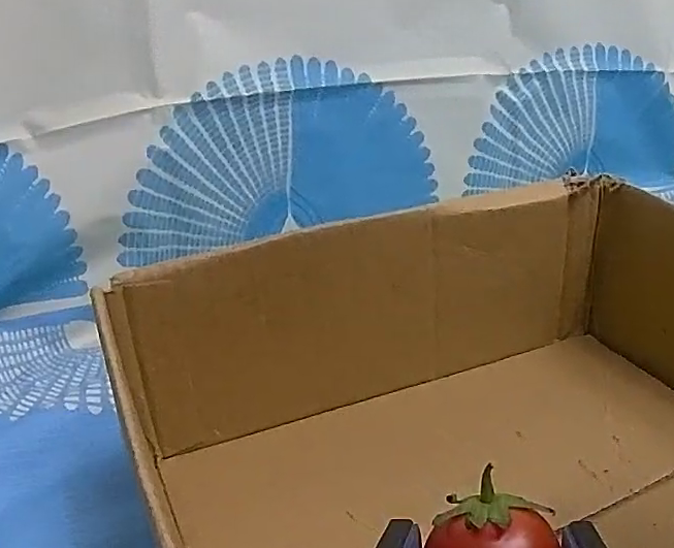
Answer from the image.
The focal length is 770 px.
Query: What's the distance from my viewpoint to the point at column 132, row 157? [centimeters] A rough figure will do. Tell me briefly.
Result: I'd estimate 56 centimeters.
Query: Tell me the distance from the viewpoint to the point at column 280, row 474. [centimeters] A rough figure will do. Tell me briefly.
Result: 37 centimeters from the camera.
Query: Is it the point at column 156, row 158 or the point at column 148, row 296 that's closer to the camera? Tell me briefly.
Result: The point at column 148, row 296 is closer to the camera.
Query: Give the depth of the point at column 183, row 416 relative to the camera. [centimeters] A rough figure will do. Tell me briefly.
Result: Looks like 38 centimeters.
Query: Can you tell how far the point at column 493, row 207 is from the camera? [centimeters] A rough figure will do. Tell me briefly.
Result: Around 40 centimeters.
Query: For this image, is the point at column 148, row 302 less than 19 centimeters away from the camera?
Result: no
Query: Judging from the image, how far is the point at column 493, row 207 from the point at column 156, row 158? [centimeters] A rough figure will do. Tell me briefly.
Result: It's about 28 centimeters.
